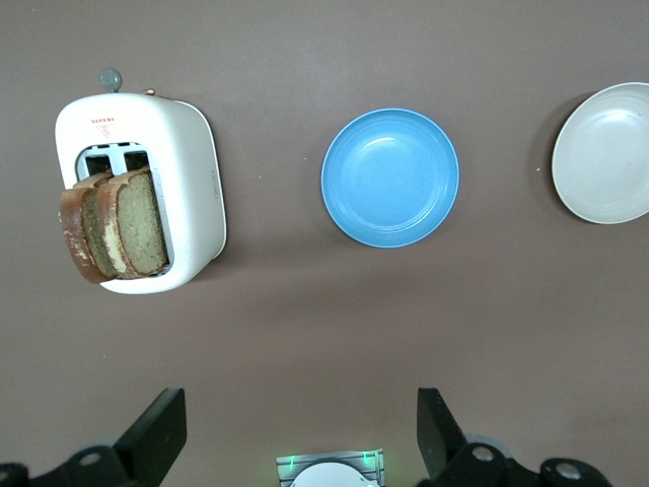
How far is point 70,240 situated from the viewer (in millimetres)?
370

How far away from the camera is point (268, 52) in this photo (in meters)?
0.540

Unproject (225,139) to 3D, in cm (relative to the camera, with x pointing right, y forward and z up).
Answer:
(-14.8, 56.9, 15.7)

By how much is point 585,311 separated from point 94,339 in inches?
32.16

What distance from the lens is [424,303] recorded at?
64.0cm

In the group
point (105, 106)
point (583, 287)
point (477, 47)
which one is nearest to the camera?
point (105, 106)

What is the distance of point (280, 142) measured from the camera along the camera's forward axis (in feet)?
1.875

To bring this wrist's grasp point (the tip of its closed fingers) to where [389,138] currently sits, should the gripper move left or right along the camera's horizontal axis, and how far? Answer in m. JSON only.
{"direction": "right", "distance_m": 0.100}

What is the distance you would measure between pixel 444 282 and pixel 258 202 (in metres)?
0.320

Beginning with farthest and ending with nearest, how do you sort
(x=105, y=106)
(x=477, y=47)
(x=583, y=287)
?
(x=583, y=287)
(x=477, y=47)
(x=105, y=106)

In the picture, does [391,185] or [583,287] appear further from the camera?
[583,287]

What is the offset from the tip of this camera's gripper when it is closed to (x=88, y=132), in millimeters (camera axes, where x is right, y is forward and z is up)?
(-240, 244, 183)

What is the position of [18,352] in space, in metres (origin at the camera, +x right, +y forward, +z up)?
(-0.517, 0.652, -0.175)

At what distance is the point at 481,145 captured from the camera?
57.7 centimetres

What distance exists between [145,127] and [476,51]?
0.445m

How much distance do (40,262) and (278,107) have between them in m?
0.446

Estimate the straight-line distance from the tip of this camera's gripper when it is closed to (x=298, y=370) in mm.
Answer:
527

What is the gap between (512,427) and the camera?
0.704m

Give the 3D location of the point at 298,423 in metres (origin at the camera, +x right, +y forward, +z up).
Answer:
(-0.052, 0.696, -0.313)

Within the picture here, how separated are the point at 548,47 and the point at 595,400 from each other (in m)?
0.595

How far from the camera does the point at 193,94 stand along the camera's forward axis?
0.553 m

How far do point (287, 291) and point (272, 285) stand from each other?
0.026 meters

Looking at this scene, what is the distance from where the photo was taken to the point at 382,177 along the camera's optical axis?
0.581 metres

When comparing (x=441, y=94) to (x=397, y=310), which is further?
(x=397, y=310)

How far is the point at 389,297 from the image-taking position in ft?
2.088

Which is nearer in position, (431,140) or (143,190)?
(143,190)

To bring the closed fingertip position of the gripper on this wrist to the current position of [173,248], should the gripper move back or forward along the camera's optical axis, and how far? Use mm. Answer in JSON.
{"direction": "forward", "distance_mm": 280}
